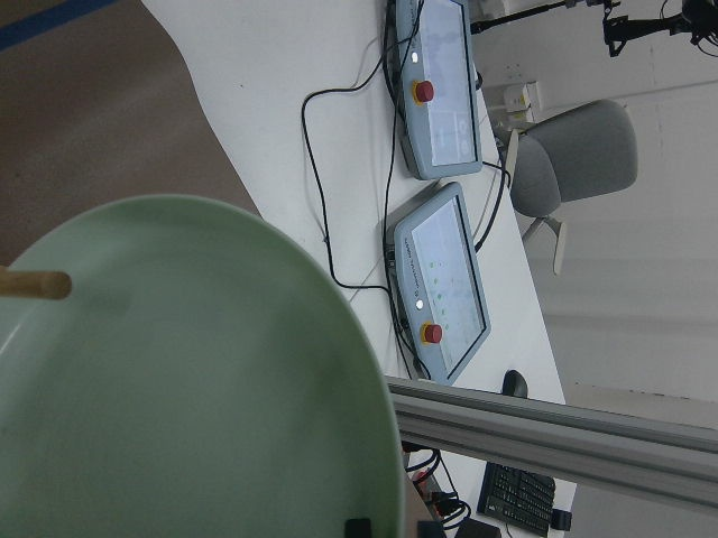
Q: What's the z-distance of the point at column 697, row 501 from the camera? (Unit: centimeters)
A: 34 centimeters.
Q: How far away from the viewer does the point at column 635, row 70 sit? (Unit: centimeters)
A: About 200 centimeters.
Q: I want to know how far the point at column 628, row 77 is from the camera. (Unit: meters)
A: The point at column 628, row 77 sits about 2.03 meters away.
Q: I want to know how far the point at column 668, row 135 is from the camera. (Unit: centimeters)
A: Approximately 208 centimeters.
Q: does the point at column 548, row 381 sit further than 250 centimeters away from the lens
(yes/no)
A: no
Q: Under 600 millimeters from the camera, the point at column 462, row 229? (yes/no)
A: no
